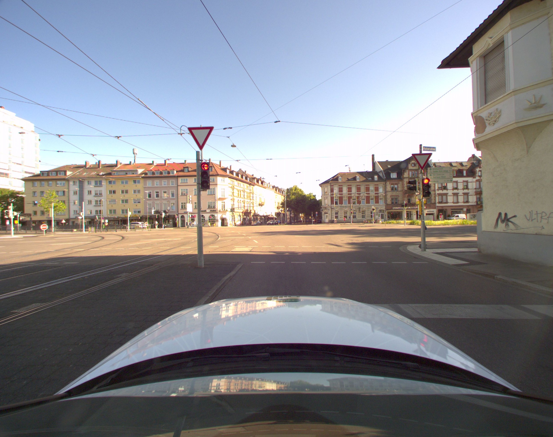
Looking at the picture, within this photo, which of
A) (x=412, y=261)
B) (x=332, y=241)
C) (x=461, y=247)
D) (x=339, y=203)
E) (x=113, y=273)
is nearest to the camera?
(x=113, y=273)

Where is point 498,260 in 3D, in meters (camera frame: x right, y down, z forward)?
(6.84, 1.35, 6.49)

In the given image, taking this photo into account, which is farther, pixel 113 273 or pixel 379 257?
pixel 379 257

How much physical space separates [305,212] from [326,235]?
62.5 meters

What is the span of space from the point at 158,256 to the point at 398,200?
204 feet

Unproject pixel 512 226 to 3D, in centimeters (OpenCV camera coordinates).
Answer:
(740, 28, 660)

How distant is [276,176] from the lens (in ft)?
64.8

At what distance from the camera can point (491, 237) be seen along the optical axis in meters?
7.22

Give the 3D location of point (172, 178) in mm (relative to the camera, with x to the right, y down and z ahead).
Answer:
(-30276, -10724, 58345)

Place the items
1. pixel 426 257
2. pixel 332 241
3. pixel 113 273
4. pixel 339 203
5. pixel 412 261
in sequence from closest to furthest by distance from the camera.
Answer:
pixel 113 273
pixel 412 261
pixel 426 257
pixel 332 241
pixel 339 203

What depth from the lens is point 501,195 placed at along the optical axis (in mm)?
6890

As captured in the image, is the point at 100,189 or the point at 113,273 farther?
the point at 100,189

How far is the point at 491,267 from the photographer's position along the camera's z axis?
5768 mm

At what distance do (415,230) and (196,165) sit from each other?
72.2 feet

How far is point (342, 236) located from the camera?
1548cm

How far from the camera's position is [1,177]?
237ft

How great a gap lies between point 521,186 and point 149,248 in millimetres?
14955

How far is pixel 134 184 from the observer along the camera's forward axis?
58.5 metres

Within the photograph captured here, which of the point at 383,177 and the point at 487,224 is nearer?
the point at 487,224

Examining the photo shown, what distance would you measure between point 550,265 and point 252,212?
70907 millimetres

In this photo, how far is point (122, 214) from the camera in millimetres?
58443

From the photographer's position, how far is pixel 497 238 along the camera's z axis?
6.99m

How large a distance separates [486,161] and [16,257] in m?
19.4
